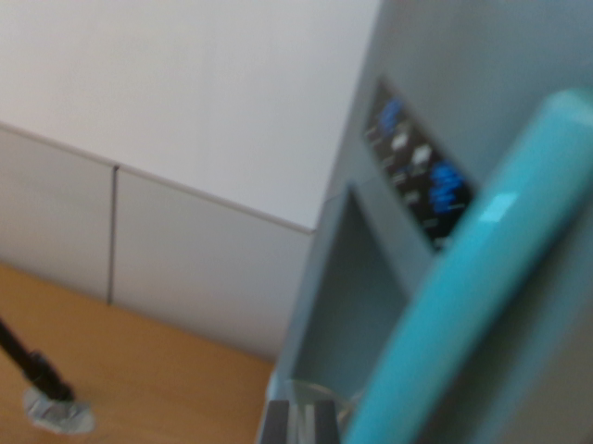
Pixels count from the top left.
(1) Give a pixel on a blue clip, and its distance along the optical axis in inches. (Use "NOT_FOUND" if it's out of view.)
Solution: NOT_FOUND
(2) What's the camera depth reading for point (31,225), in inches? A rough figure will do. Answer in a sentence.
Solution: I'd estimate 25 inches.
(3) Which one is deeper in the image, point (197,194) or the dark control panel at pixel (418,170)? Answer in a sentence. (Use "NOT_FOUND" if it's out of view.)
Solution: That would be point (197,194).
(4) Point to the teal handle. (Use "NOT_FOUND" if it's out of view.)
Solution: (472,277)
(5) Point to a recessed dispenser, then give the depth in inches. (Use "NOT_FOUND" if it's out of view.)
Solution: (347,295), 13 inches
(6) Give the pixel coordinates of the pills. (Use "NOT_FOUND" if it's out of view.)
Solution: NOT_FOUND
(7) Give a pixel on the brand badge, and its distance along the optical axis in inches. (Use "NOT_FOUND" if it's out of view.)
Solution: NOT_FOUND
